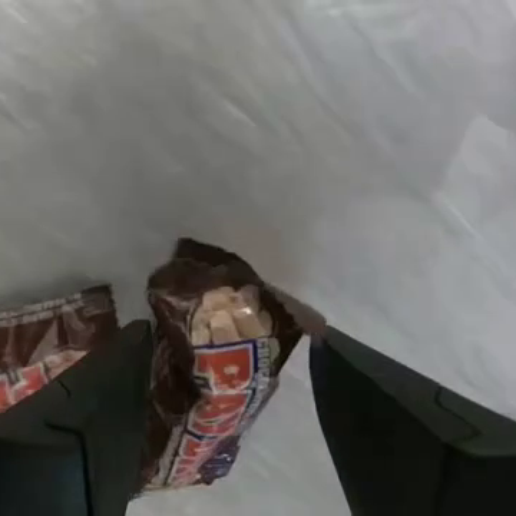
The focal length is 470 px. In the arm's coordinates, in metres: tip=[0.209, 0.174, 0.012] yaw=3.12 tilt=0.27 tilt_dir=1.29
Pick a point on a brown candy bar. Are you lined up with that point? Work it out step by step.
Brown candy bar: pixel (209, 367)
Spot straight below the gripper: (235, 338)
Gap right in the picture ≈ -0.006 m
Gap up in the picture ≈ 0.004 m
Picture right, in the arm's axes = (cos(yaw), sin(yaw)) = (cos(3.12), sin(3.12)) = (-1.000, 0.022)
Picture up, in the arm's axes = (-sin(yaw), cos(yaw)) = (-0.022, -1.000)
Move = gap right * picture right + gap up * picture up = -0.006 * (-1.000, 0.022) + 0.004 * (-0.022, -1.000) = (0.006, -0.004) m
Target = tip + move = (0.209, 0.174) + (0.006, -0.004) = (0.215, 0.170) m
Distance to move = sqrt(0.006^2 + (-0.004)^2) = 0.007 m
Lined up (within 0.02 m)? 0.007 < 0.02, so yes
